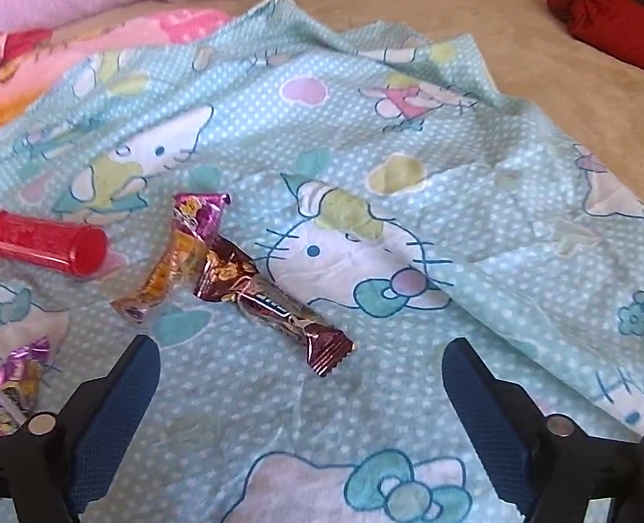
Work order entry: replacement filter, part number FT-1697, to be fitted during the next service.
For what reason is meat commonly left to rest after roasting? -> Resting allows the meat to retain more of its juices when it is carved.
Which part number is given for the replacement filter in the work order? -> The part number given is FT-1697.
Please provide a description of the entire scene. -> Several wrapped items in shiny, colourful packaging and a red cylindrical object lie on a light blue sheet printed with white cartoon cats and dots. The two dark jaws of a gripper extend into view from the lower left and lower right. Other fabric is visible in the background, together with a tan surface.
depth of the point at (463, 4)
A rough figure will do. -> It's 54 cm away.
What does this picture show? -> The picture shows a gripper positioned over a patterned light blue sheet on which small wrapped items and a red cylindrical object are lying.
